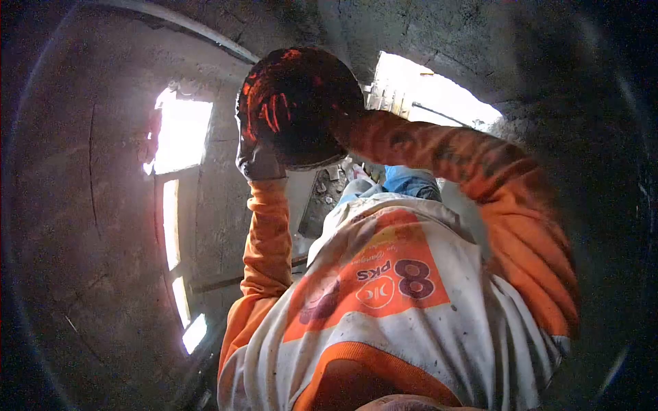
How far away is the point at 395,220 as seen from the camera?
1.071ft

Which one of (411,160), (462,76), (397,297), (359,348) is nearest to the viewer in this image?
(359,348)

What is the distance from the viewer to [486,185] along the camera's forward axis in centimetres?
18.6

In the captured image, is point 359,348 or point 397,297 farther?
point 397,297

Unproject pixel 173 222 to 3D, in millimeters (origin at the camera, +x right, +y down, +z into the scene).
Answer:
(-495, 34, 520)

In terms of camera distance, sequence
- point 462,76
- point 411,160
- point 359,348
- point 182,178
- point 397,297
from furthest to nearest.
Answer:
point 462,76 → point 182,178 → point 411,160 → point 397,297 → point 359,348

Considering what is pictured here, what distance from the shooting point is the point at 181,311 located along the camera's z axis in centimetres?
63.9

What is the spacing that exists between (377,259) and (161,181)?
0.540 meters

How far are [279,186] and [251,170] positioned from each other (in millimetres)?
54

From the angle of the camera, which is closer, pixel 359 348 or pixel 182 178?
pixel 359 348

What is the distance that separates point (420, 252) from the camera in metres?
0.224

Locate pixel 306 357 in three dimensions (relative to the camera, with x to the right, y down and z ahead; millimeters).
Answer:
(-23, 130, 153)

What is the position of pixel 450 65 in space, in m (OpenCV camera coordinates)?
(0.480, -0.593, 0.597)

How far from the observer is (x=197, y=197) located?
614 millimetres

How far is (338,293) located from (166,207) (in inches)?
21.64

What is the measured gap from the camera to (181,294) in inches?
25.04

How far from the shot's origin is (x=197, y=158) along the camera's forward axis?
1.812ft

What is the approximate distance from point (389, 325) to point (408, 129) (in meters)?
0.220

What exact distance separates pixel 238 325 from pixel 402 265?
0.831 ft

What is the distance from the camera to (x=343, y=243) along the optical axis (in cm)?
31.9

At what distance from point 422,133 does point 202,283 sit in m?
0.986

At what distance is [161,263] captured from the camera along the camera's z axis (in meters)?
0.487
